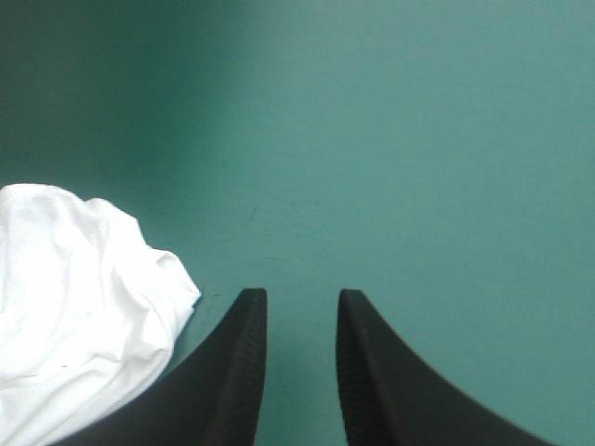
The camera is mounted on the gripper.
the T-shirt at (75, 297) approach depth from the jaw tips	23.0 cm
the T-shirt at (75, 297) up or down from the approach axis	Down
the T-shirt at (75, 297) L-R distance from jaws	Left 18.7 cm
